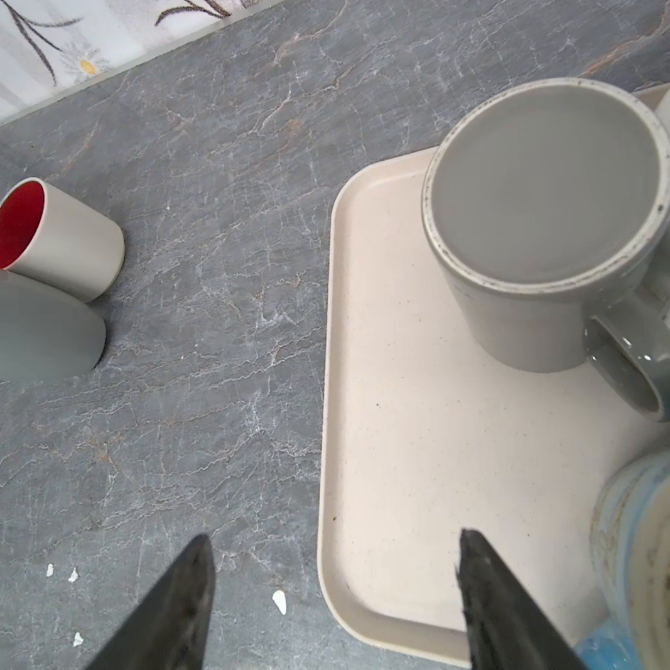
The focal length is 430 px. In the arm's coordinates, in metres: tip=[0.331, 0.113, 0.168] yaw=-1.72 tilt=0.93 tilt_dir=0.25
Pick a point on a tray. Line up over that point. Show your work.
Tray: at (402, 476)
Where the gripper would land: (464, 519)
Gap right in the image ≈ -0.032 m
Gap up in the image ≈ 0.020 m
Image right, in the arm's axes = (cos(yaw), sin(yaw)) = (cos(-1.72), sin(-1.72)) = (-0.149, -0.989)
Image up, in the arm's axes = (-sin(yaw), cos(yaw)) = (0.989, -0.149)
Move = gap right · image right + gap up · image up = -0.032 · (-0.149, -0.989) + 0.020 · (0.989, -0.149) = (0.025, 0.029) m
Goal = tip + move = (0.331, 0.113) + (0.025, 0.029) = (0.356, 0.142) m
Distance to move = √(0.025² + 0.029²) = 0.038 m
Lined up before moving (within 0.02 m)? 0.038 ≥ 0.02, so no
